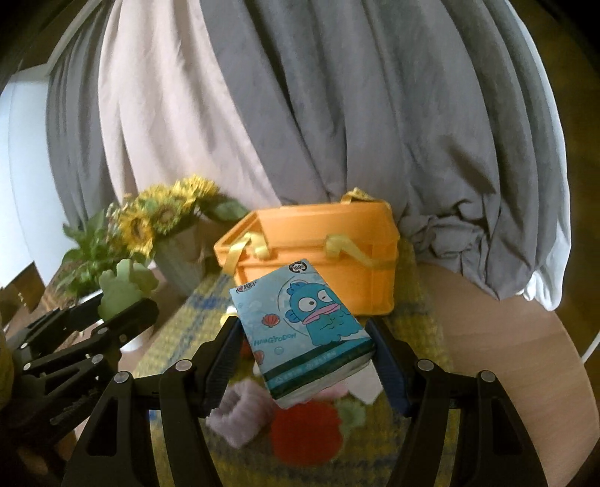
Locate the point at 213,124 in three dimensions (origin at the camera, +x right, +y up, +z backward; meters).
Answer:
(-0.217, 0.319, -0.457)

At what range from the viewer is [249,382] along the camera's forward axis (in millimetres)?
230

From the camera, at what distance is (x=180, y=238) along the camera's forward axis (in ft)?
1.400

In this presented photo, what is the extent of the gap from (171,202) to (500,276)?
648 mm

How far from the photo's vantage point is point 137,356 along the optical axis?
331 mm

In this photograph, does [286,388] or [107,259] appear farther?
[107,259]

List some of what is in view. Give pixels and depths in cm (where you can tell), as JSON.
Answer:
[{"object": "blue tissue pack", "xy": [300, 322], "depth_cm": 10.2}, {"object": "white folded cloth", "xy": [366, 386], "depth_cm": 25.0}, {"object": "red pom-pom", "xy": [304, 431], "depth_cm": 16.5}, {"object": "basket", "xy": [311, 255]}]

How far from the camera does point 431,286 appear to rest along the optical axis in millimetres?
411

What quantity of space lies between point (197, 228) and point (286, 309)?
0.431 meters

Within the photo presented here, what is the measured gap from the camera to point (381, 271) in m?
0.327

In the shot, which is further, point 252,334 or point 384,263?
point 384,263

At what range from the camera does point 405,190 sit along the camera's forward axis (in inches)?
17.83

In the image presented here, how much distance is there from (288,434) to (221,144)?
569 mm

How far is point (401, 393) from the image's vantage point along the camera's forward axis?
0.062m

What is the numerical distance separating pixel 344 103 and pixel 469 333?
0.465 meters

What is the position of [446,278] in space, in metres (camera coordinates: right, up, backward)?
(0.302, -0.044, -0.422)

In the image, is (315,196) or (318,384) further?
(315,196)

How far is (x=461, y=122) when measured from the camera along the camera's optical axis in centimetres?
27.5
